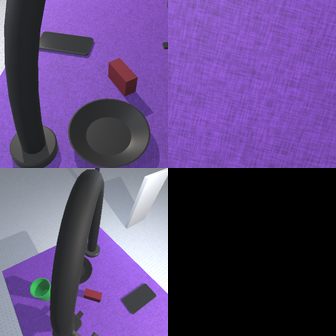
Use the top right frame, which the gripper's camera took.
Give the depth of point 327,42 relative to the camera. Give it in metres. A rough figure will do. Somewhere near 0.13 metres.
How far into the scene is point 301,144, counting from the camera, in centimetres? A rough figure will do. About 13 centimetres from the camera.
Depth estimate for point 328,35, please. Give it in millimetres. Maybe 126 millimetres.
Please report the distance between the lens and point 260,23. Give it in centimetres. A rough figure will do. Close to 13 centimetres.
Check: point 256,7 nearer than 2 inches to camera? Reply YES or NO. NO
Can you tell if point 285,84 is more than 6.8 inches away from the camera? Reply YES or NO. NO
